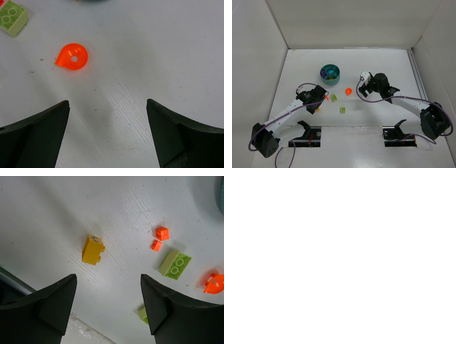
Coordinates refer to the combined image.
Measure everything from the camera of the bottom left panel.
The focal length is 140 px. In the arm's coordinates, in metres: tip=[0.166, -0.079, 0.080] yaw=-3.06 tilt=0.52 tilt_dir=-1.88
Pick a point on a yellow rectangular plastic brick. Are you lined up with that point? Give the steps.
Yellow rectangular plastic brick: at (93, 250)
Where the gripper would land: (101, 260)
Offset right in the image: about -0.011 m
Offset up in the image: about 0.017 m
Image right, in the arm's axes = (cos(yaw), sin(yaw)) = (cos(-3.06), sin(-3.06)) = (-0.997, -0.082)
Image up, in the arm's axes = (-sin(yaw), cos(yaw)) = (0.082, -0.997)
Move = offset right * image right + offset up * image up = -0.011 * (-0.997, -0.082) + 0.017 * (0.082, -0.997) = (0.012, -0.016) m
New position = tip + move = (0.166, -0.079) + (0.012, -0.016) = (0.178, -0.095) m
Length of the move = sqrt(0.012^2 + (-0.016)^2) = 0.02000 m
Lined up (within 0.02 m)? 0.02000 >= 0.02, so no
